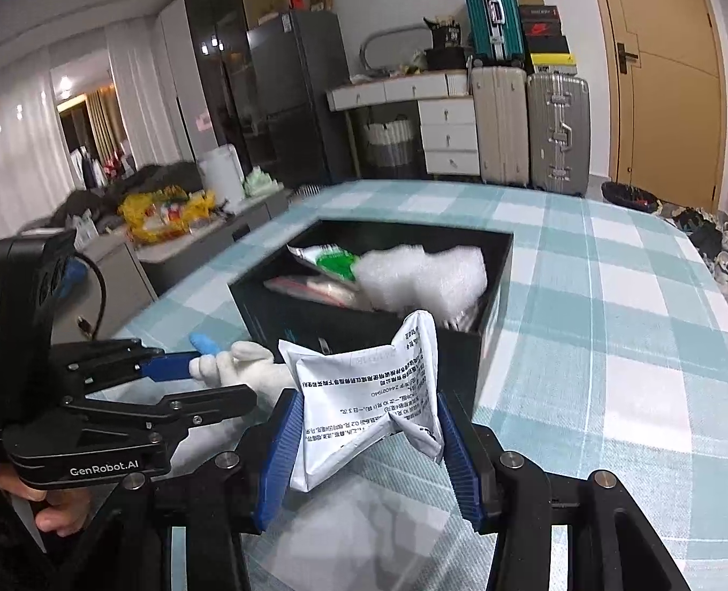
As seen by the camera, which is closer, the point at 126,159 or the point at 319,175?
the point at 319,175

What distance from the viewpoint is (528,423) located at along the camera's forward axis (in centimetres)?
17.2

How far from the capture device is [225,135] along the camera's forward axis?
2710 millimetres

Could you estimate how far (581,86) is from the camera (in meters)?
1.138

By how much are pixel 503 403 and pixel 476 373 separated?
0.057m

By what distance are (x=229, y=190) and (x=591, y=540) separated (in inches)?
48.81

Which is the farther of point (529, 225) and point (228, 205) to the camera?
point (228, 205)

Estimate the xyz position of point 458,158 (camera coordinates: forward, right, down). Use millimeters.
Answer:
(1805, 562, -836)

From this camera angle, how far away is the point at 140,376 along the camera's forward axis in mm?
171

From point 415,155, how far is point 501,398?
211.0 cm

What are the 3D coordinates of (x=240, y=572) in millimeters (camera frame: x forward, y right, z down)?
(41, -23, 50)

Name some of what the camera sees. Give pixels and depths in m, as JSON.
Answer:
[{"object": "white printed pouch", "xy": [369, 391], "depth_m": 0.122}, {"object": "green-and-white packet", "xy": [334, 260], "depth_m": 0.252}, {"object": "plush toy", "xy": [246, 370], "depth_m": 0.177}]

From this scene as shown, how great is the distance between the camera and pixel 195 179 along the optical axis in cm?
168.6

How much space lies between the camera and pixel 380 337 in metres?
0.174

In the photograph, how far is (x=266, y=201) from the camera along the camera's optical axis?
1.122m

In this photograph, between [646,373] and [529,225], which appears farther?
[529,225]

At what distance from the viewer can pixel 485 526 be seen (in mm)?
58

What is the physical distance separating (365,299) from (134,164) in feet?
13.421
